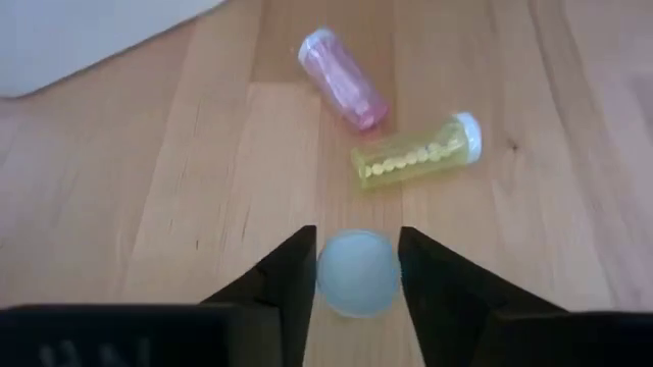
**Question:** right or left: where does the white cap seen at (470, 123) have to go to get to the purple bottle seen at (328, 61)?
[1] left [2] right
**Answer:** 1

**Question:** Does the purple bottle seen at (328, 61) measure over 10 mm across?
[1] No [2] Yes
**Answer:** 2

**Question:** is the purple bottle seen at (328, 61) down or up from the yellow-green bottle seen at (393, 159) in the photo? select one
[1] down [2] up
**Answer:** 2

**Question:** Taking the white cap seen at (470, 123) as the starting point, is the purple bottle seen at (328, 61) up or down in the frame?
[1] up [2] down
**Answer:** 1

